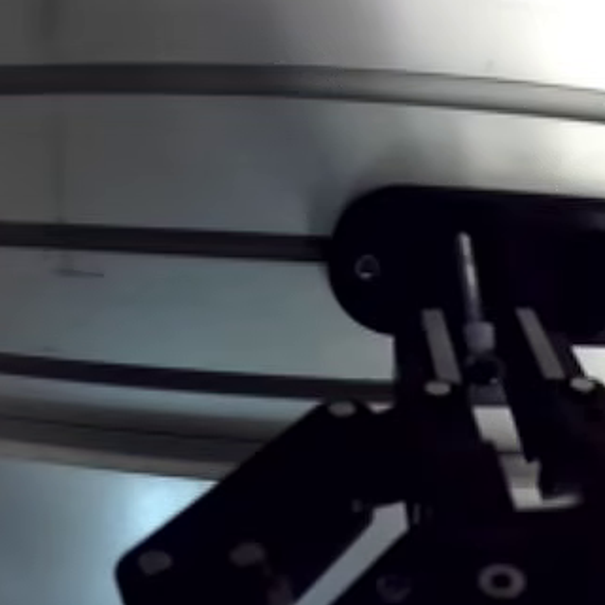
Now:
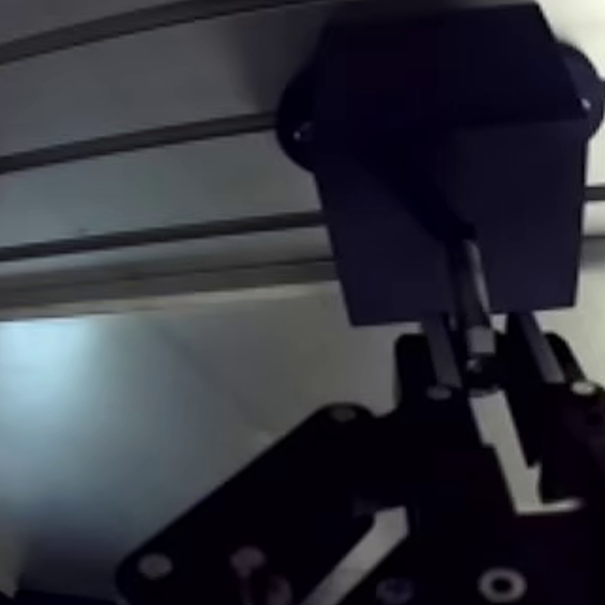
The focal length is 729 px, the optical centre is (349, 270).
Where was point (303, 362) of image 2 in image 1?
out of view
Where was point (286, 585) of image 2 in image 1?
on the gripper
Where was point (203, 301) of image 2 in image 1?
out of view
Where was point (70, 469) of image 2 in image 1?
out of view
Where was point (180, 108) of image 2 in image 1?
out of view
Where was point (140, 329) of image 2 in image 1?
out of view
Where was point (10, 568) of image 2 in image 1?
out of view
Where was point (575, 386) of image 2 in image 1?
on the gripper
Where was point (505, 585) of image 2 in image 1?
on the gripper
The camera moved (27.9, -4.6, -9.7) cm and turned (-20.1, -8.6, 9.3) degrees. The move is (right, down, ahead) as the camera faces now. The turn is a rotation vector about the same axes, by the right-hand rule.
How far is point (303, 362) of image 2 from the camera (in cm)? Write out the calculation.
Same point in image 1: out of view, so can't triangulate
Depth ≈ 35.6 cm
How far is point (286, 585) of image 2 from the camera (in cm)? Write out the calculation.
Same point in image 1: it moves with the camera, so can't triangulate
Depth ≈ 10.3 cm
